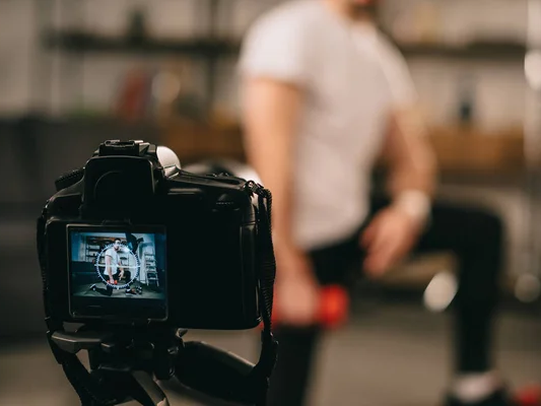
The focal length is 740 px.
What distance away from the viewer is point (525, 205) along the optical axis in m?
4.12

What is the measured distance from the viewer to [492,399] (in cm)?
174

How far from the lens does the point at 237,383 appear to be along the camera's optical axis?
45 cm

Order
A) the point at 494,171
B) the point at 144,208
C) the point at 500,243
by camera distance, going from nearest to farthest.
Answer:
the point at 144,208 → the point at 500,243 → the point at 494,171

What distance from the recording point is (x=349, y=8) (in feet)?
4.98

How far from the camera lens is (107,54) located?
420 cm

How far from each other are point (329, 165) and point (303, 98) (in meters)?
0.14

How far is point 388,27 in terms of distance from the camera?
13.3 ft

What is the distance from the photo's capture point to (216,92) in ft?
13.9

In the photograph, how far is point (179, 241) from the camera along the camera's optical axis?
0.43m

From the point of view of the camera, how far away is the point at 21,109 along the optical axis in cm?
423

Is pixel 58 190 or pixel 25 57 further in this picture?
pixel 25 57

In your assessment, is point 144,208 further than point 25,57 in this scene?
No

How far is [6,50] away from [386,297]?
2.49 m

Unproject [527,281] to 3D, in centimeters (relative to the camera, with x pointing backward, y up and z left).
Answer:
(-383, -41, -132)

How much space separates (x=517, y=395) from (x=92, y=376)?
2014 millimetres

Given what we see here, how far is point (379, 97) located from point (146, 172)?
123cm

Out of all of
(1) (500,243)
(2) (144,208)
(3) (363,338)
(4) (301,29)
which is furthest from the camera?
(3) (363,338)

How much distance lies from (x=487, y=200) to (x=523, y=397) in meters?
2.05

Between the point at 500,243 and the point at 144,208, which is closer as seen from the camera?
the point at 144,208

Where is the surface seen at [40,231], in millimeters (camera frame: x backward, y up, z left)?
(-441, -17, 136)

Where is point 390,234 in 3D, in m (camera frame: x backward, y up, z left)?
(-1.55, -0.07, -0.25)

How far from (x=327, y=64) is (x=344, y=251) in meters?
0.38
